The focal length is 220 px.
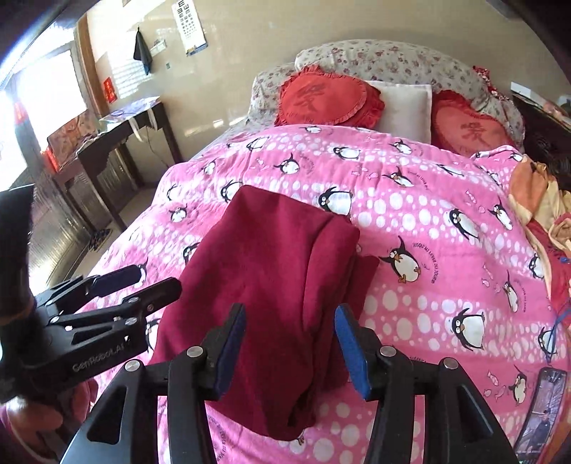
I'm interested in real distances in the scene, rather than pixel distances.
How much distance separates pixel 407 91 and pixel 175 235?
878 mm

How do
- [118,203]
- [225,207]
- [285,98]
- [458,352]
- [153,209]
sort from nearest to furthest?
[458,352] < [225,207] < [153,209] < [285,98] < [118,203]

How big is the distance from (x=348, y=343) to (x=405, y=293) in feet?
0.544

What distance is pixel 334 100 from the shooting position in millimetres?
592

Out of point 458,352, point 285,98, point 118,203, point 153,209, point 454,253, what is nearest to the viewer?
point 458,352

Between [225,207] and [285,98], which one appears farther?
[285,98]

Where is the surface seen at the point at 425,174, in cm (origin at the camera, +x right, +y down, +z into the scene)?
(22.2, -12.7, 28.6)

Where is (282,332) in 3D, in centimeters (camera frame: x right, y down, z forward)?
(-0.4, 6.2, 16.5)

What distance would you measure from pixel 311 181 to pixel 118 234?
1825mm

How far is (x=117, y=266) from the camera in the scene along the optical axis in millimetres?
313

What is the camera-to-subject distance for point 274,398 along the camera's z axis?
0.426 ft

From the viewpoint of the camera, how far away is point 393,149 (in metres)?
0.358

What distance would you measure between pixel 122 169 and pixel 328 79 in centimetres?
226.7

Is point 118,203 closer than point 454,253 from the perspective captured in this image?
No

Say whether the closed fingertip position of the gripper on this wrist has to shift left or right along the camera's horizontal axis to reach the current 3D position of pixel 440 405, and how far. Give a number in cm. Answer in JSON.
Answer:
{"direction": "right", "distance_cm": 5.0}

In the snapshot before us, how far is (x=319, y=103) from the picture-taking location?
0.620 m

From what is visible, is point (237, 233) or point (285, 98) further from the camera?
point (285, 98)

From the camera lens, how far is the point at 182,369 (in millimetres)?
64

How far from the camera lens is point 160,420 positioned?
16.0cm

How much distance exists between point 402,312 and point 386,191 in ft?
0.549

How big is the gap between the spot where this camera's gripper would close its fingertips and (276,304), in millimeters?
58

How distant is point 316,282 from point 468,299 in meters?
0.189

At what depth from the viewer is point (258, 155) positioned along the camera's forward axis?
0.403 meters

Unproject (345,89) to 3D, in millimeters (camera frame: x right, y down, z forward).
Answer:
(195, -550, 567)

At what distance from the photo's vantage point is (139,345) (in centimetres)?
9.0

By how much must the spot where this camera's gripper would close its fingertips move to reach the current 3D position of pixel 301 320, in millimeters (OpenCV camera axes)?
(10, 17, 40)

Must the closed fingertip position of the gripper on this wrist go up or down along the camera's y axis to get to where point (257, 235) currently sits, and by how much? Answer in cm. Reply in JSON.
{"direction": "up", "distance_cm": 5.7}
